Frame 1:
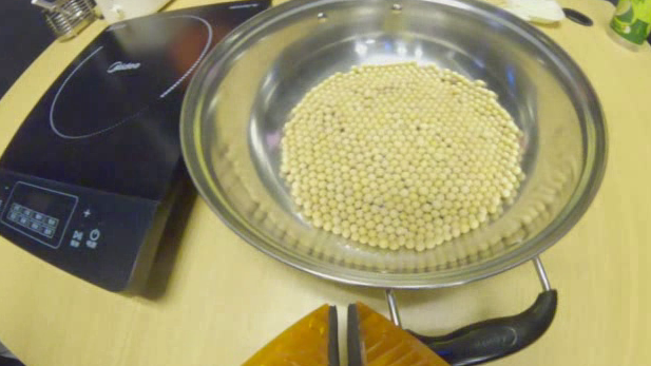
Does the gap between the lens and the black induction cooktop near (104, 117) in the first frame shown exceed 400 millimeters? no
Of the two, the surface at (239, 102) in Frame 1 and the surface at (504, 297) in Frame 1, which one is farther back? Seen from the camera, of the surface at (239, 102) in Frame 1 and the surface at (504, 297) in Frame 1 the further one is the surface at (239, 102) in Frame 1.
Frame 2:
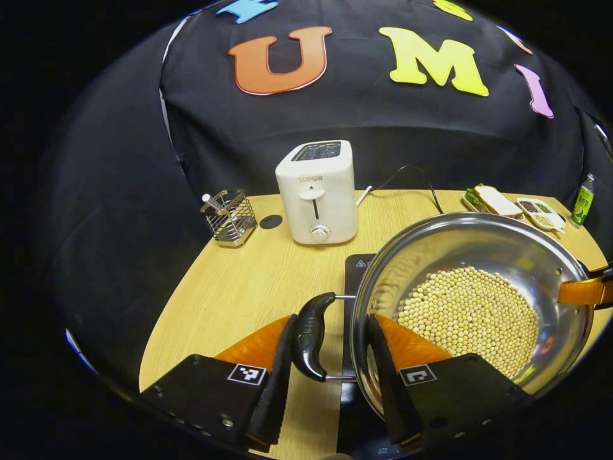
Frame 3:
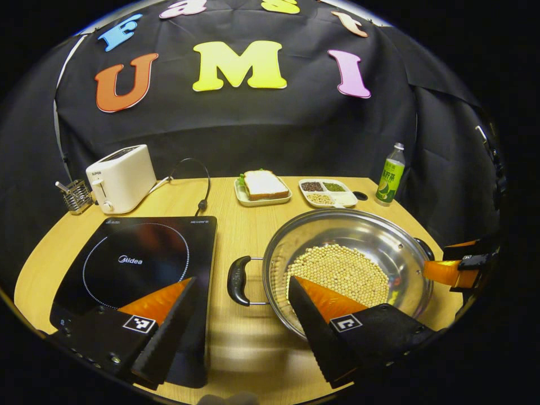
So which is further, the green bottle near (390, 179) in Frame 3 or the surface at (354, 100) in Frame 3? Comparing the surface at (354, 100) in Frame 3 and the green bottle near (390, 179) in Frame 3, the more distant object is the surface at (354, 100) in Frame 3.
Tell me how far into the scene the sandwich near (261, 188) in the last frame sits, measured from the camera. The camera's distance to the sandwich near (261, 188) in the last frame comes out to 456 millimeters.
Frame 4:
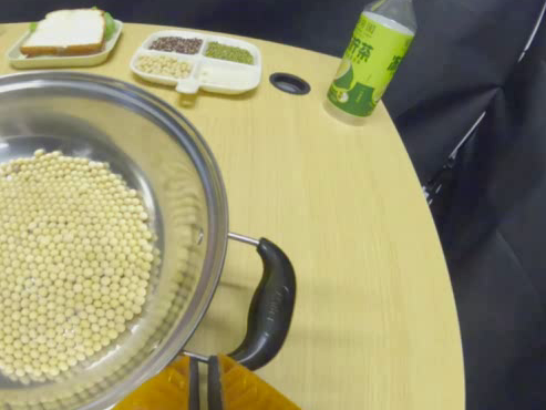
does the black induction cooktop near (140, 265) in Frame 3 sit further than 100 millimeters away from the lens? yes
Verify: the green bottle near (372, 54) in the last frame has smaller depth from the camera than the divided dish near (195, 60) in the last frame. yes
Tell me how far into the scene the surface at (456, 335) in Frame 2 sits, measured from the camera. From the lens, the surface at (456, 335) in Frame 2 is about 132 millimeters away.
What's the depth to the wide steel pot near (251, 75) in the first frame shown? The camera is separated from the wide steel pot near (251, 75) in the first frame shown by 248 millimeters.
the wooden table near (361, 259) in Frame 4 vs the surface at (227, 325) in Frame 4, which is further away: Measured from the camera, the farther of the wooden table near (361, 259) in Frame 4 and the surface at (227, 325) in Frame 4 is the wooden table near (361, 259) in Frame 4.
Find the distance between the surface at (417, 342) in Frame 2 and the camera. The surface at (417, 342) in Frame 2 lies at roughly 85 millimeters from the camera.
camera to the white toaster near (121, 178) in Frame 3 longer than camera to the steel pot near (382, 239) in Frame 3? yes
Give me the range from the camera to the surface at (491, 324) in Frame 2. From where the picture was taken, the surface at (491, 324) in Frame 2 is about 123 millimeters away.
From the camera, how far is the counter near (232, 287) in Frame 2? The estimated depth of the counter near (232, 287) in Frame 2 from the camera is 305 millimeters.
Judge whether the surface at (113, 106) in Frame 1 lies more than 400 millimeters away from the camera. no
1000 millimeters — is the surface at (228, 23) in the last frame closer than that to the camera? yes
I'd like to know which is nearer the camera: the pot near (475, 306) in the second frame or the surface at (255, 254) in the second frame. When the pot near (475, 306) in the second frame and the surface at (255, 254) in the second frame are compared by distance to the camera, the closer is the pot near (475, 306) in the second frame.
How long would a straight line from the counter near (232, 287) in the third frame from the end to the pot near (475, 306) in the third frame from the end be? The estimated distance from the pot near (475, 306) in the third frame from the end to the counter near (232, 287) in the third frame from the end is 338 millimeters.
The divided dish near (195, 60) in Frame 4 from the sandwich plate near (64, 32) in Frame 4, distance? The estimated distance from the sandwich plate near (64, 32) in Frame 4 to the divided dish near (195, 60) in Frame 4 is 190 millimeters.
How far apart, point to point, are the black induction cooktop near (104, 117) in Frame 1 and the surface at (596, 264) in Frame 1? The real-world distance between the black induction cooktop near (104, 117) in Frame 1 and the surface at (596, 264) in Frame 1 is approximately 421 millimeters.
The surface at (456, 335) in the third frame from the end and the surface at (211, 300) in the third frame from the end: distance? A string stretched from the surface at (456, 335) in the third frame from the end to the surface at (211, 300) in the third frame from the end would measure 333 millimeters.
